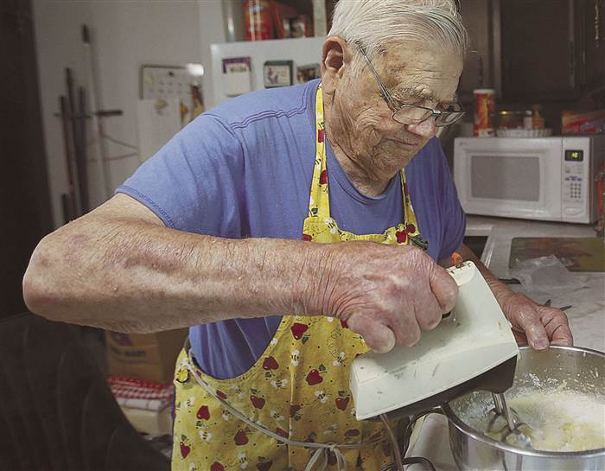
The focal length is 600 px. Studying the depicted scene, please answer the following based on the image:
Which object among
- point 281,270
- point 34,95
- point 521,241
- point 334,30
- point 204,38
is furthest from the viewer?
point 34,95

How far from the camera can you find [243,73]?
2436mm

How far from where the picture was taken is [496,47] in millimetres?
2664

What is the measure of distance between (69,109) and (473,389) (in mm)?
3346

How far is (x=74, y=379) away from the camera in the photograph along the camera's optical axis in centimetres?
146

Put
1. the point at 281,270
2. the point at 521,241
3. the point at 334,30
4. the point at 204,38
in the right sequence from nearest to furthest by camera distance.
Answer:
1. the point at 281,270
2. the point at 334,30
3. the point at 521,241
4. the point at 204,38

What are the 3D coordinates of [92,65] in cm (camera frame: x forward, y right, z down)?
(351, -123, -100)

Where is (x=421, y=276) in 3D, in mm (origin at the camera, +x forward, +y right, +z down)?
(679, 135, 47)

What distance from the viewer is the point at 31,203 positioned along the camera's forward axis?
10.3ft

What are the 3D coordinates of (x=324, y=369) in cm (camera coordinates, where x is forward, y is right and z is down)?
(105, 4, 23)

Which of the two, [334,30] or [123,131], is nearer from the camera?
[334,30]

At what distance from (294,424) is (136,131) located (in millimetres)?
2757

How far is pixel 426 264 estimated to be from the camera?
2.26 feet

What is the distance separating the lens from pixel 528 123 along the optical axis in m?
2.46

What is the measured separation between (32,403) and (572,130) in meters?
2.21

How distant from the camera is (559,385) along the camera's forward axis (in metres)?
0.94

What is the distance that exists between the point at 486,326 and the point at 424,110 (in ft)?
1.21

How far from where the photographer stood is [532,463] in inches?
25.5

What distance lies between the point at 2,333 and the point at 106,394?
32cm

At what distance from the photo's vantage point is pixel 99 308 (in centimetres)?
72

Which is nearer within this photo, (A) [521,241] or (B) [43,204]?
(A) [521,241]

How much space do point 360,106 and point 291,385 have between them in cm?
50

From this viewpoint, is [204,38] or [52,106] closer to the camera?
[204,38]
